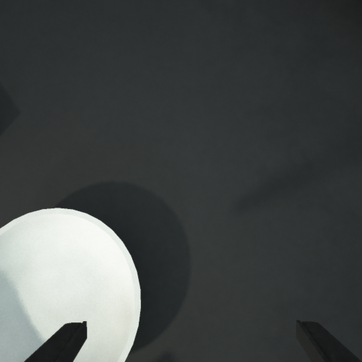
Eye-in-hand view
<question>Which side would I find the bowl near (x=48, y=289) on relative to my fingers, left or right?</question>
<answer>left</answer>
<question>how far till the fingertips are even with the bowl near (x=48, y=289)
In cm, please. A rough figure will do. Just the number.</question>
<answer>6</answer>
